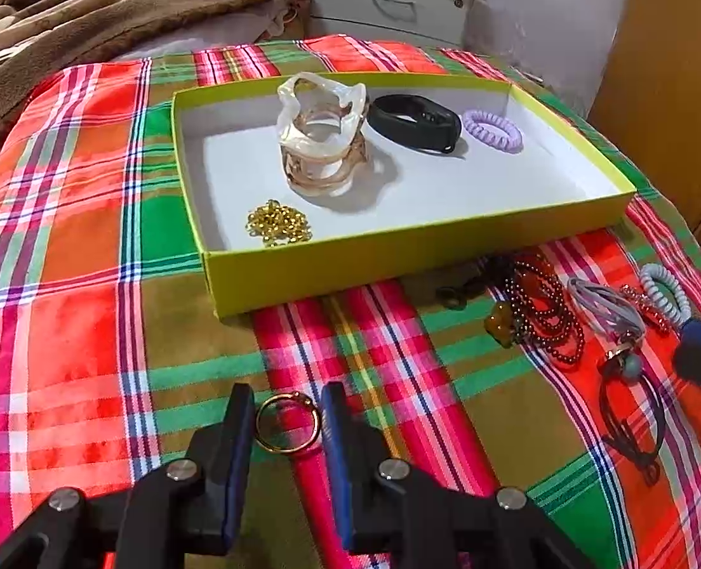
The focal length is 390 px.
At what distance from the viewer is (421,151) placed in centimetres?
24.2

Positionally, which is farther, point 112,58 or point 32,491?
point 112,58

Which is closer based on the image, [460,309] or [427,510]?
[427,510]

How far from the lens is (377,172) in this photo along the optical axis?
0.218 m

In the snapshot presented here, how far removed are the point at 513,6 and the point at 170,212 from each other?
143.5cm

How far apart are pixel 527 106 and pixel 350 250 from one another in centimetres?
25.9

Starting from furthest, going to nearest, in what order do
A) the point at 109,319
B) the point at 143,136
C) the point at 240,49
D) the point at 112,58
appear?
the point at 112,58 > the point at 240,49 > the point at 143,136 > the point at 109,319

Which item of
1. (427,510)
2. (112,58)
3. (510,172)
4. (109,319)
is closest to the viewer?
(427,510)

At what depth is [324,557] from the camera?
0.322 feet

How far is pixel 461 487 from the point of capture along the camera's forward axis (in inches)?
4.72

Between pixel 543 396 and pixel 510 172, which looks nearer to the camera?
pixel 543 396

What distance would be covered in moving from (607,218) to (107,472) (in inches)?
11.90

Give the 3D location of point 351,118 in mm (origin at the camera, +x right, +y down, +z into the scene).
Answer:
(3, -84, 185)

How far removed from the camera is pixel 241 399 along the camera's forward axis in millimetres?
105

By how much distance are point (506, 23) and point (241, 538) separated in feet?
4.798

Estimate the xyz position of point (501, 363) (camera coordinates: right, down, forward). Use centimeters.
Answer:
(6.5, 3.3, 15.5)

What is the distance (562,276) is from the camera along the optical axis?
0.196 m

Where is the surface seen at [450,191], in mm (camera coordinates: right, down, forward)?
(59, -54, 218)

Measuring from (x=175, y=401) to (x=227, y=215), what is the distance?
95mm

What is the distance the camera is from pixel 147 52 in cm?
41.7

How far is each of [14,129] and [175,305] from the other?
0.881 feet

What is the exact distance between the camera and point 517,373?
152 millimetres

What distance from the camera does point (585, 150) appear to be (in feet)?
0.825
